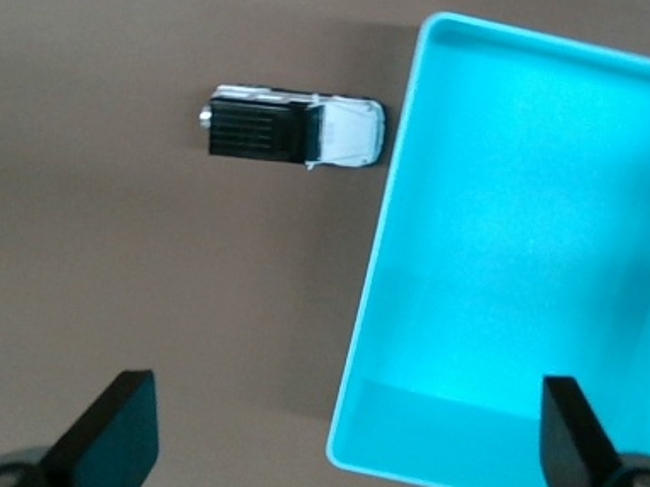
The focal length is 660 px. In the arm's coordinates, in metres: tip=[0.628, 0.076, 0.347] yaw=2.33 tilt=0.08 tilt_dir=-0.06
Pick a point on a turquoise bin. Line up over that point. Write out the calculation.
Turquoise bin: at (411, 182)
Where the gripper would land: (394, 200)
Offset right in the image ≈ 0.007 m
Offset up in the image ≈ -0.009 m, ignoring height (the point only appears above the landing spot because of the viewpoint)
Image right, in the arm's axes = (cos(yaw), sin(yaw)) = (cos(2.33), sin(2.33)) = (-0.688, 0.725)
Image up, in the arm's axes = (-sin(yaw), cos(yaw)) = (-0.725, -0.688)
Move = offset right × image right + offset up × image up = 0.007 × (-0.688, 0.725) + (-0.009) × (-0.725, -0.688) = (0.002, 0.011) m
Goal = tip + move = (0.628, 0.076) + (0.002, 0.011) = (0.630, 0.087) m
Length of the move = √(0.002² + 0.011²) = 0.011 m
Lined up before moving (within 0.02 m)? 0.011 < 0.02, so yes
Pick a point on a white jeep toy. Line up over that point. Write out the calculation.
White jeep toy: at (292, 129)
Where the gripper would land: (394, 200)
Offset right in the image ≈ -0.062 m
Offset up in the image ≈ 0.033 m
Image right, in the arm's axes = (cos(yaw), sin(yaw)) = (cos(2.33), sin(2.33)) = (-0.688, 0.725)
Image up, in the arm's axes = (-sin(yaw), cos(yaw)) = (-0.725, -0.688)
Move = offset right × image right + offset up × image up = -0.062 × (-0.688, 0.725) + 0.033 × (-0.725, -0.688) = (0.019, -0.068) m
Goal = tip + move = (0.628, 0.076) + (0.019, -0.068) = (0.647, 0.008) m
Length of the move = √(0.019² + (-0.068)²) = 0.071 m
Lined up before moving (within 0.02 m)? 0.071 ≥ 0.02, so no
